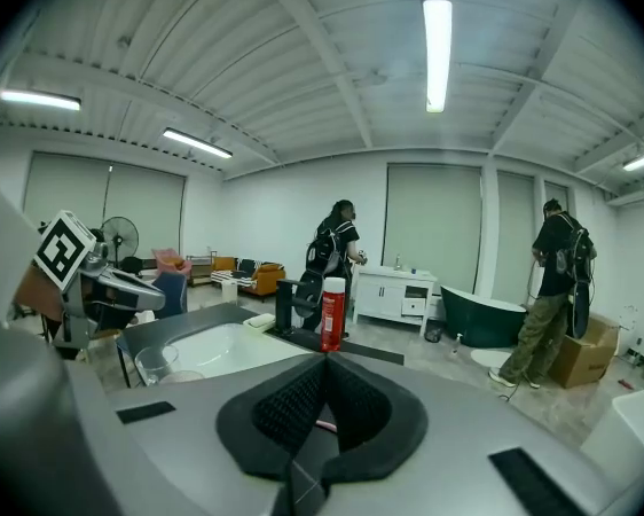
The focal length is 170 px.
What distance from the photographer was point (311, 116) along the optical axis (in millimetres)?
2102

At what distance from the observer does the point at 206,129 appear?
2193mm

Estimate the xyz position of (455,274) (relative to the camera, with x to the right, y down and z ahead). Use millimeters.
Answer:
(2072, 239, 2271)

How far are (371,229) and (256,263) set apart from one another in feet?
8.253

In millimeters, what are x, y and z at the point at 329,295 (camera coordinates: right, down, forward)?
(20, 100, 455)

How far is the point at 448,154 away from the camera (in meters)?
2.160

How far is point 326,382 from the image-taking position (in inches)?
3.63

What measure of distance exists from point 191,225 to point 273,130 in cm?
289.5

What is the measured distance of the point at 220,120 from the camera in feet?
6.744

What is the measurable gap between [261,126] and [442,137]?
2791 millimetres

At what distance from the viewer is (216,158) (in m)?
3.325

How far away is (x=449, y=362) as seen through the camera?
1.348 metres

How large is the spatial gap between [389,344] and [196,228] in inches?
182.86

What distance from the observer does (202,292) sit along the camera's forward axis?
304.7 centimetres

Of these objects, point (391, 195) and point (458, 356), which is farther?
point (391, 195)

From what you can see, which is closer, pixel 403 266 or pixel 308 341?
pixel 308 341

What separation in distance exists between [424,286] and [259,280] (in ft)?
8.338

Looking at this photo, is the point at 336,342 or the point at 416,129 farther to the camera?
the point at 416,129

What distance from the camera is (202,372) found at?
1.243 feet

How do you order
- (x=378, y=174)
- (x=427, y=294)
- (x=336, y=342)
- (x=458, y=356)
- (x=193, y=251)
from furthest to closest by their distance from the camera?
(x=193, y=251) → (x=378, y=174) → (x=427, y=294) → (x=458, y=356) → (x=336, y=342)

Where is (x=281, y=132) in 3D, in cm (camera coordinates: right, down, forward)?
(-68.4, -209.0, 252.4)

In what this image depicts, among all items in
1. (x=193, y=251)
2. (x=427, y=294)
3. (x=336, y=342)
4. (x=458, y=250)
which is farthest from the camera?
(x=193, y=251)

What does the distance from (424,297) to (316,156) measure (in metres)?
2.904
